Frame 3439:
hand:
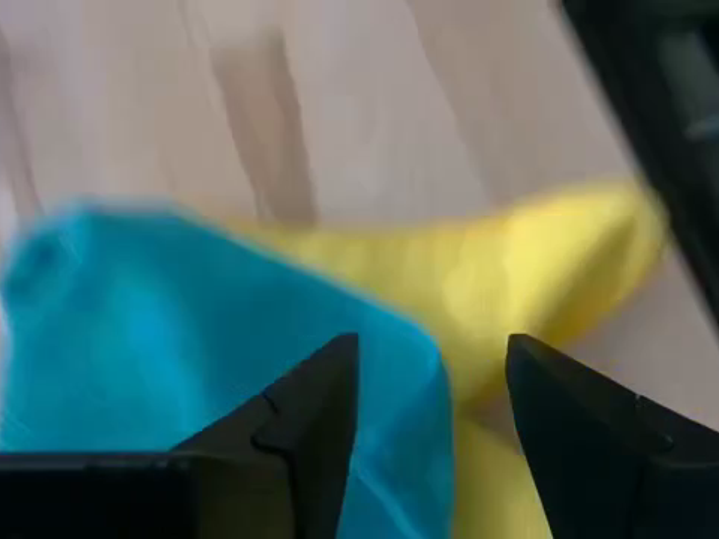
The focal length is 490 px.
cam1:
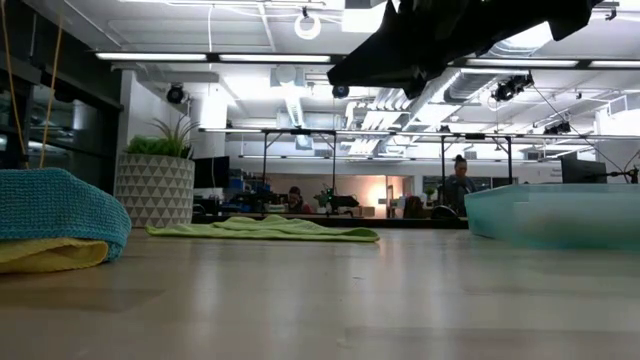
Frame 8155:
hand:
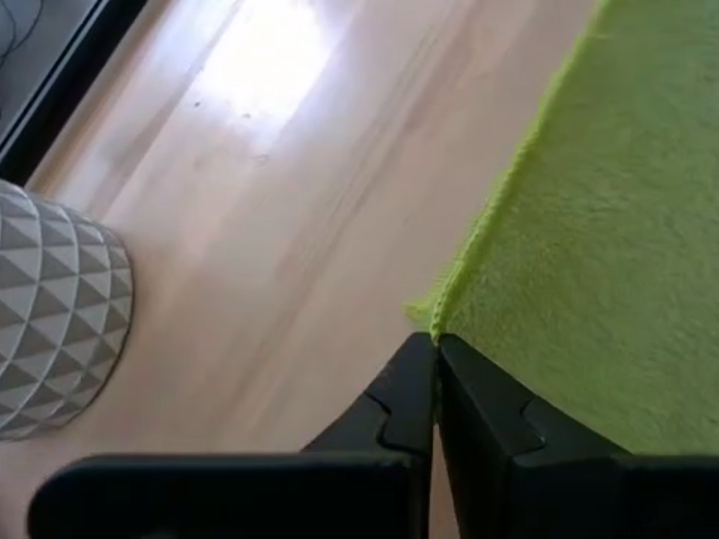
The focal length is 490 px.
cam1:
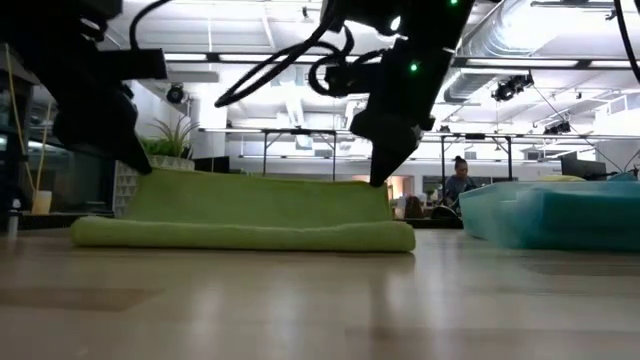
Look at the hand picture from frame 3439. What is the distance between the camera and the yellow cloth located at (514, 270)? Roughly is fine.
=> 13 cm, roughly.
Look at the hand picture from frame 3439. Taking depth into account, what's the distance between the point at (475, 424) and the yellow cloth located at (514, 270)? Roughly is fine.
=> The distance is about 5 cm.
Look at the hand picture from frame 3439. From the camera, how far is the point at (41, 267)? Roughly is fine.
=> That's 14 cm.
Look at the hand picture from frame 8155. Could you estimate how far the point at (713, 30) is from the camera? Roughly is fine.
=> About 17 cm.
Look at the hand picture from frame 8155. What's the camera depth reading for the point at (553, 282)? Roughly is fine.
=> Approximately 17 cm.
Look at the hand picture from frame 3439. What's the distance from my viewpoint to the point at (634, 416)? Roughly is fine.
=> Approximately 6 cm.
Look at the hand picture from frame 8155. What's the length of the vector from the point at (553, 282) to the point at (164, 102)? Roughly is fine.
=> My estimate is 26 cm.
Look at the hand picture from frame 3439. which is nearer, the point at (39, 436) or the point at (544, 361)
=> The nearer one is the point at (544, 361).
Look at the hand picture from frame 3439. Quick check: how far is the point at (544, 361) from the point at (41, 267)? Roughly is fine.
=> Looks like 14 cm.
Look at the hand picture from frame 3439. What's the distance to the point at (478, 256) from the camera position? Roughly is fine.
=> Depth: 14 cm.
